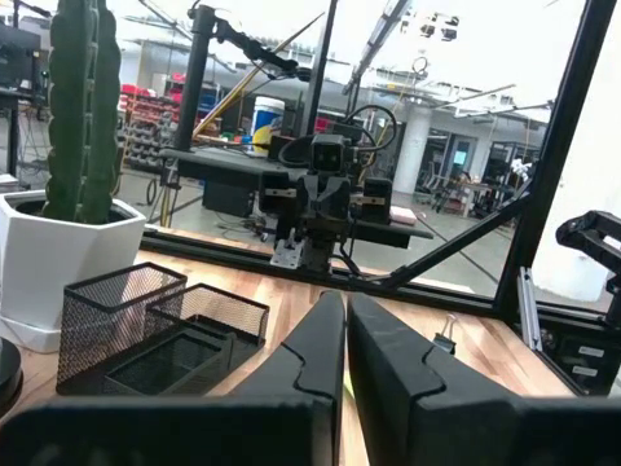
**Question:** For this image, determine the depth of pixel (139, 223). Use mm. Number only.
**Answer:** 455

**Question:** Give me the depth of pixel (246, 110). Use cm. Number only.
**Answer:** 155

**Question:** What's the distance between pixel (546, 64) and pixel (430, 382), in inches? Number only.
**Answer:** 192

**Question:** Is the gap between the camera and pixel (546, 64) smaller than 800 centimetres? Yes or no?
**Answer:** Yes.

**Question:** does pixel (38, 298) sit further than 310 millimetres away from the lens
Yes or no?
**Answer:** Yes.

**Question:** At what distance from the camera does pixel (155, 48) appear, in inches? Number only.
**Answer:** 149

